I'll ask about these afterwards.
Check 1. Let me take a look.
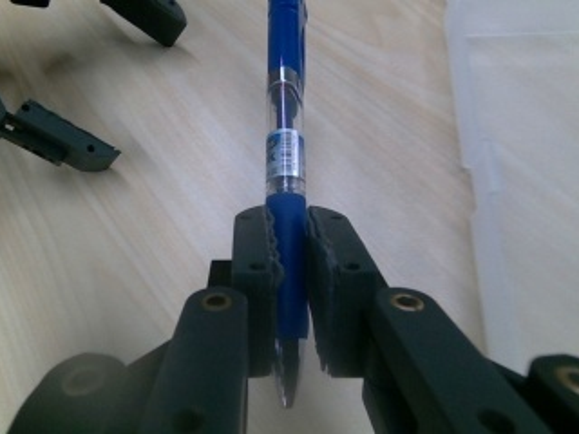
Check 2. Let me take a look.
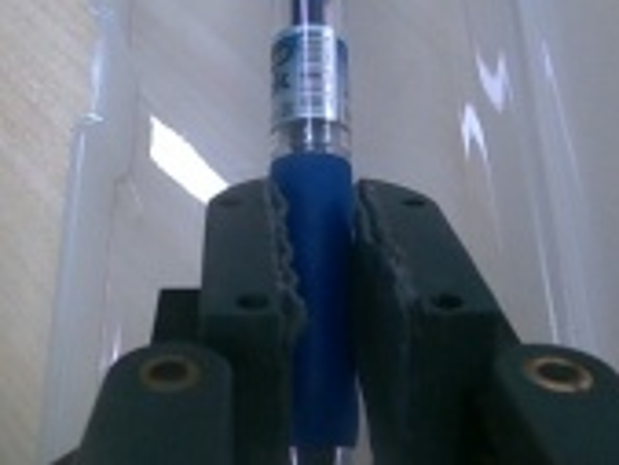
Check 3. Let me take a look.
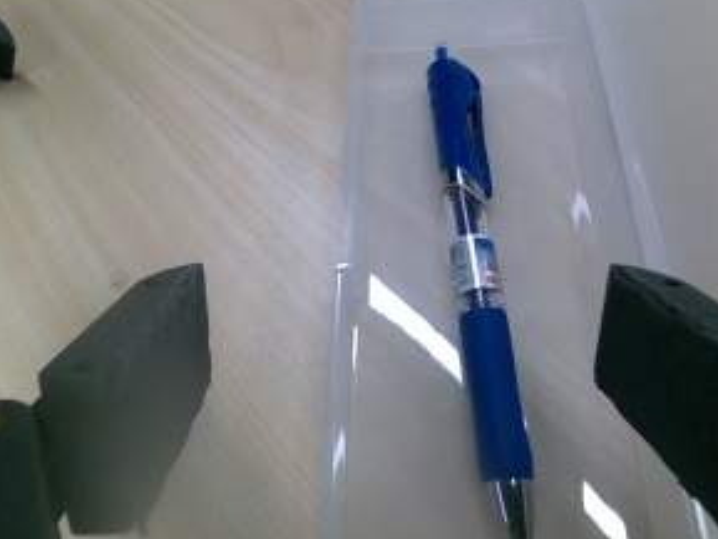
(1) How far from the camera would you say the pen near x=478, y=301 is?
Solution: About 5.2 inches.
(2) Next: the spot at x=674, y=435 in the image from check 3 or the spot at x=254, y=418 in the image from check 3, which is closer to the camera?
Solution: the spot at x=674, y=435 in the image from check 3
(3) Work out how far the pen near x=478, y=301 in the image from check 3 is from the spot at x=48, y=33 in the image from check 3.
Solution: My estimate is 8.2 inches.
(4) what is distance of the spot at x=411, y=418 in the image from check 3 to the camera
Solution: Maybe 5.2 inches.
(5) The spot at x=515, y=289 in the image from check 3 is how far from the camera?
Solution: It's about 5.7 inches away.
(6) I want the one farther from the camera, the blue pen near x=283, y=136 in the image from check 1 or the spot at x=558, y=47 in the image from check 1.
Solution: The more distant is the spot at x=558, y=47 in the image from check 1.
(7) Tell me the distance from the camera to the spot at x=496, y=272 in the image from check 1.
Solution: About 5.7 inches from the camera.
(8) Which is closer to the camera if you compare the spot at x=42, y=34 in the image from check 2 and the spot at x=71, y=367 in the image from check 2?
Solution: The closer one is the spot at x=71, y=367 in the image from check 2.
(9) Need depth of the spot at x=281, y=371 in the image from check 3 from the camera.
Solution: I'd estimate 5.6 inches.
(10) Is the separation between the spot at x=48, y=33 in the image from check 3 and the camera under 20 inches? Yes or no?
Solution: Yes
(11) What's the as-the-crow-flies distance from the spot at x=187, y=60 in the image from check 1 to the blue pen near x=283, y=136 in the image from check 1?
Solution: Around 5.1 inches, point to point.
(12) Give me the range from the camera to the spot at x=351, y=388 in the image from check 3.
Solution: Depth: 5.4 inches.
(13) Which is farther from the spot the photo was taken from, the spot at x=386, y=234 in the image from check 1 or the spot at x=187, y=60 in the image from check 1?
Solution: I think the spot at x=187, y=60 in the image from check 1.
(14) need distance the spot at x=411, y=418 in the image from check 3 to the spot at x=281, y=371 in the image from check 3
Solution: 1.4 inches or so.
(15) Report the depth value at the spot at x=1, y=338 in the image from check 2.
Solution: Somewhere near 5.1 inches.
